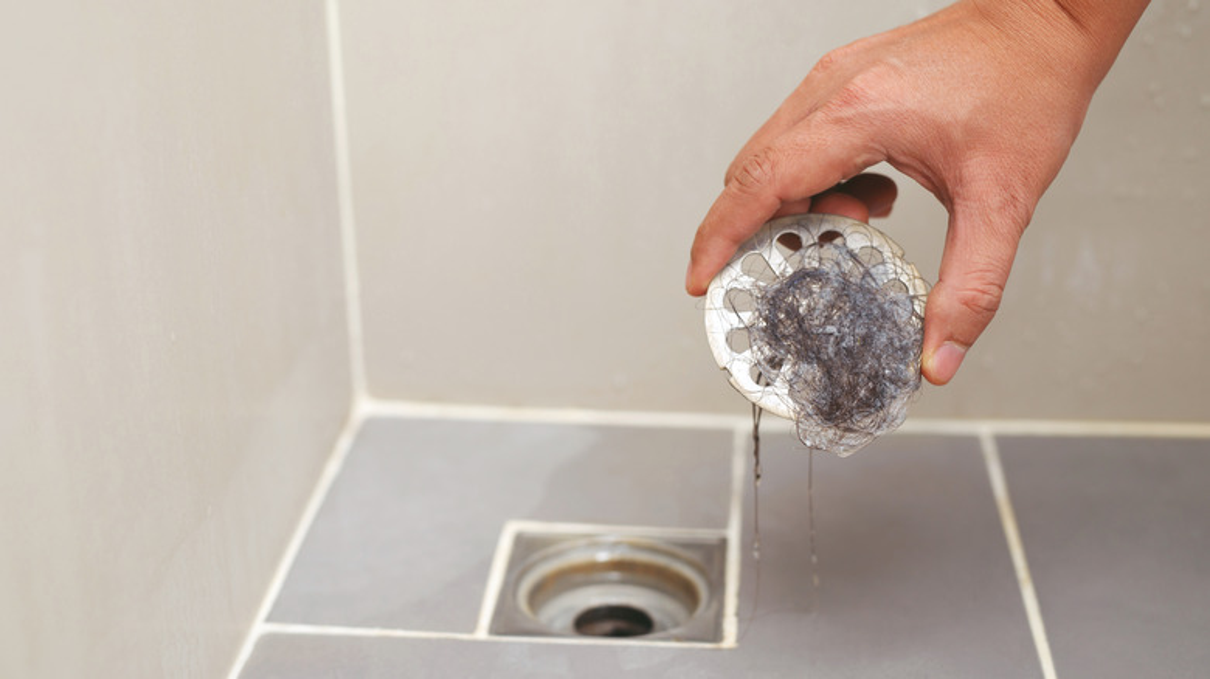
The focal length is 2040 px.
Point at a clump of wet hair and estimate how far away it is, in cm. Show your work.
Position in the image: (840, 348)
Edge pixels: (818, 244), (861, 447)
Apparent size = √((861 - 818)² + (447 - 244)²) = 208 px
Physical size ≈ 6.8 cm
Distance = focal length × physical size / apparent size = 2040 × 6.8 / 208 = 66.7 cm
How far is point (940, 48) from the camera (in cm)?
66.2
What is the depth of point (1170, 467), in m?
0.853
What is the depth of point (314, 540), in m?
0.802
